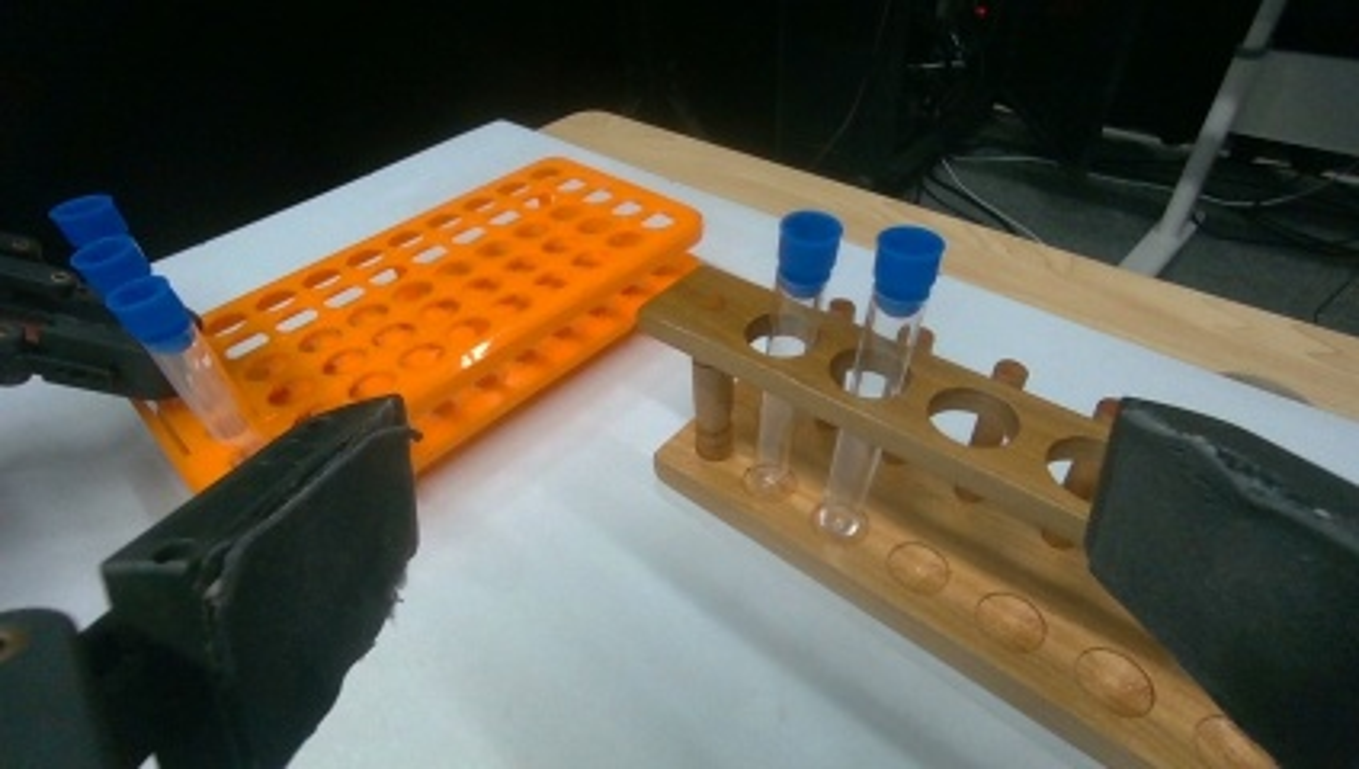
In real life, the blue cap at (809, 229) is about 0.022 meters long.
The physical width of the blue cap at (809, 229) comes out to 0.014 meters.
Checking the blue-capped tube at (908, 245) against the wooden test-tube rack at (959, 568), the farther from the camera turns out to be the wooden test-tube rack.
